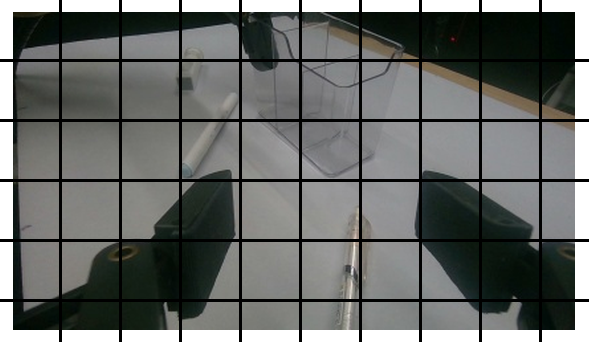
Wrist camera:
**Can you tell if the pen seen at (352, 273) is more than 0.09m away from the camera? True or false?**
true

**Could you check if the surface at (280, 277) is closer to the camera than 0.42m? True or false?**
true

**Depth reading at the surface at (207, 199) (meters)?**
0.078

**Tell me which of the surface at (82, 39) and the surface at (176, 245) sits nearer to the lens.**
surface at (176, 245)

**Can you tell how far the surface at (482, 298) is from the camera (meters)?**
0.072

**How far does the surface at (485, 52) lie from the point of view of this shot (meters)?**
1.644

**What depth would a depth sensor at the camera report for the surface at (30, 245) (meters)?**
0.186

